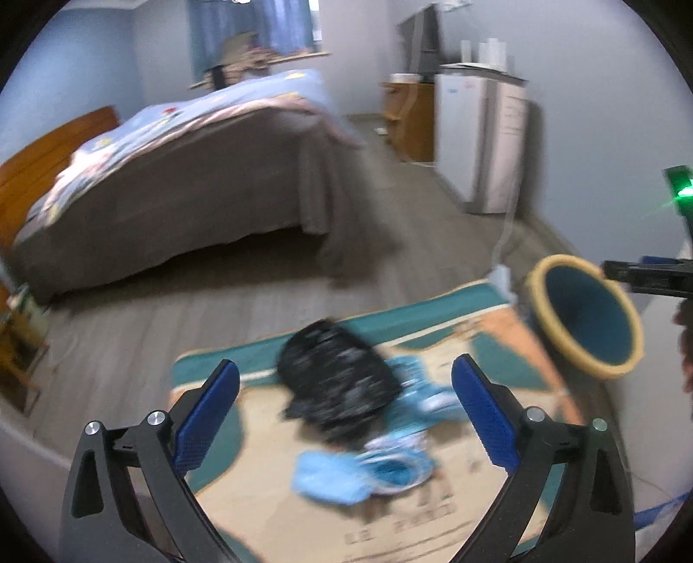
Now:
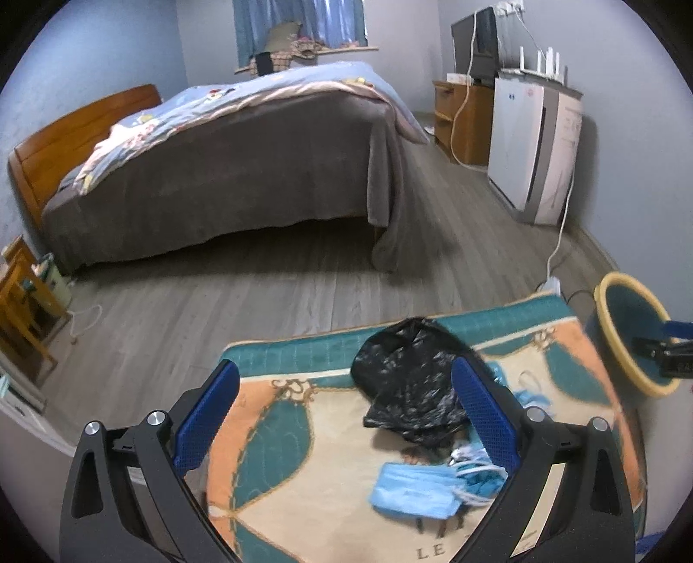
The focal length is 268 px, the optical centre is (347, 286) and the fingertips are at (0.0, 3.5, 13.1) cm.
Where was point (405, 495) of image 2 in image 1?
[328, 483]
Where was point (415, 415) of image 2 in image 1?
[326, 408]
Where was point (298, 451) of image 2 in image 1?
[236, 444]
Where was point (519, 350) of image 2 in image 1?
[440, 342]
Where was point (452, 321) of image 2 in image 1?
[371, 319]
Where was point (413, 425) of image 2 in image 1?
[325, 417]
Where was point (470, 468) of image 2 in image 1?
[381, 456]
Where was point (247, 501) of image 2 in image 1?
[197, 491]
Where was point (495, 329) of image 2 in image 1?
[416, 323]
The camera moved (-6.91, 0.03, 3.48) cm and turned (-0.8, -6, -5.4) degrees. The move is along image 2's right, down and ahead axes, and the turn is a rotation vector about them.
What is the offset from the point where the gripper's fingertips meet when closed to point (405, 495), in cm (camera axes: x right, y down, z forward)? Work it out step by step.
Match in image 1: (328, 483)
Lens distortion: too large to triangulate
Depth by eye ≈ 17.1 cm
Right of the camera ≈ 4.9 cm
Down from the camera ≈ 17.8 cm
From the fingertips = (right, down, depth) - fingertips = (4.9, 17.8, 17.1) - (0.0, 3.5, 13.1) = (4.9, 14.3, 4.0) cm
Would closing now pinch that exact spot? no
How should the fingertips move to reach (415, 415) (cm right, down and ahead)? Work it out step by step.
Match in image 1: (326, 408)
Lens distortion: too large to triangulate
Depth by eye ≈ 22.3 cm
Right of the camera ≈ 6.3 cm
Down from the camera ≈ 12.1 cm
From the fingertips = (right, down, depth) - fingertips = (6.3, 12.1, 22.3) - (0.0, 3.5, 13.1) = (6.3, 8.6, 9.2) cm
Would closing now pinch that exact spot? no
